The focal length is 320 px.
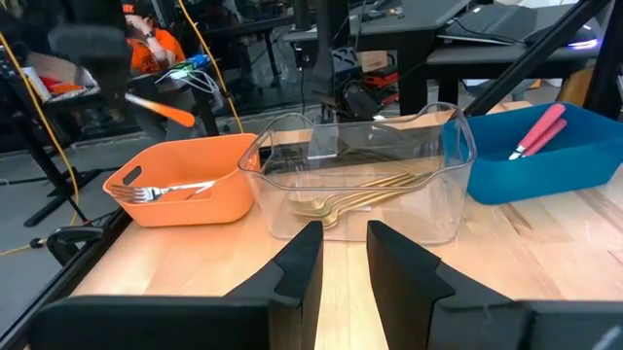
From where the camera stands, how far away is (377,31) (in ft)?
2.615

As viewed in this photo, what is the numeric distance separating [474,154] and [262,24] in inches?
132.99

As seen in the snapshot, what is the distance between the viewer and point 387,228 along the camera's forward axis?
0.321 feet

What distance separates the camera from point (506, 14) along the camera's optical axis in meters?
0.900

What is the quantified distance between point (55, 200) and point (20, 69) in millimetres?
1245

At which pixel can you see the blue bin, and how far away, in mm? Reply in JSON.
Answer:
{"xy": [545, 173], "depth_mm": 362}

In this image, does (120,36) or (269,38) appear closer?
(120,36)

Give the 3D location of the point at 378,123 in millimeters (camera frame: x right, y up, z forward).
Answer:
(98, 83, 481)

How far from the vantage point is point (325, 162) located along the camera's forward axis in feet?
1.720

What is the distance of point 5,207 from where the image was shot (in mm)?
2566

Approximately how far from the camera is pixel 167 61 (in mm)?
2053

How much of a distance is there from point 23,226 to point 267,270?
10.042 ft

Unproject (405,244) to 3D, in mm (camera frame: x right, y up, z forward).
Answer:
(25, -18, 85)

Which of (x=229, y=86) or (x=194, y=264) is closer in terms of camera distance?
(x=194, y=264)

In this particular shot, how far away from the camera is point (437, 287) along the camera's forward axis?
0.204 ft

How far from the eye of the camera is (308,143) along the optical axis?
516 mm

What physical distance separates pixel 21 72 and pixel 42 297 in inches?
75.24

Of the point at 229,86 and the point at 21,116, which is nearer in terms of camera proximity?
the point at 21,116
